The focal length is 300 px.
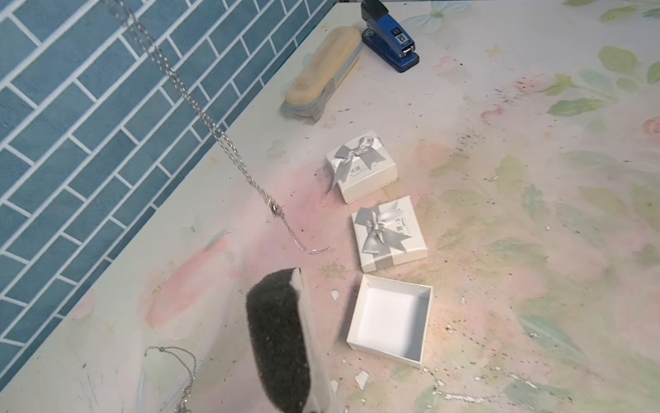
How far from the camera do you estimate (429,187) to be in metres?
0.399

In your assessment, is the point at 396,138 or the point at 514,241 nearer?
the point at 514,241

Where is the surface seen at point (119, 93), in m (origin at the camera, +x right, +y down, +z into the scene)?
(-0.343, -0.170, 0.486)

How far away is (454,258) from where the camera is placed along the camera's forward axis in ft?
1.111

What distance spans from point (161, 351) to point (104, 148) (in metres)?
0.329

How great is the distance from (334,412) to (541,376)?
0.187 metres

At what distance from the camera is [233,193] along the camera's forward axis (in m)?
0.505

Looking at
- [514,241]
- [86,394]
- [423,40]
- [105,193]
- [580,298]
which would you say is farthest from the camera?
[423,40]

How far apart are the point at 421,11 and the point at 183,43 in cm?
44.0

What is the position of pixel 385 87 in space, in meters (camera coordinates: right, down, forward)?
(0.090, -0.179, 0.533)

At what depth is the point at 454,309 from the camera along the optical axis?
30.8cm

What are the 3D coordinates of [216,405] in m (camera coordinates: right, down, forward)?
(-0.131, 0.214, 0.314)

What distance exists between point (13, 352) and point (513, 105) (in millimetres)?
833

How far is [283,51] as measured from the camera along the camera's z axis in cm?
72.0

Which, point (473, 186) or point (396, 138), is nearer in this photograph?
point (473, 186)

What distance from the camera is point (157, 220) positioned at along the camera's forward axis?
529 mm

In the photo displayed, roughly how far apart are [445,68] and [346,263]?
343 millimetres

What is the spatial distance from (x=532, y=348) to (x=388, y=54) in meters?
0.471

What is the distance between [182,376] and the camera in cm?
34.4

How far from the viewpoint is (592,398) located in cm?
24.4

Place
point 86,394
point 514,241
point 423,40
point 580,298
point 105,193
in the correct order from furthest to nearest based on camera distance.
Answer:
point 423,40 → point 105,193 → point 86,394 → point 514,241 → point 580,298

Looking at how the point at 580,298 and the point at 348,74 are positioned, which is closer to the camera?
the point at 580,298

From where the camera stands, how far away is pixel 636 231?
1.016ft
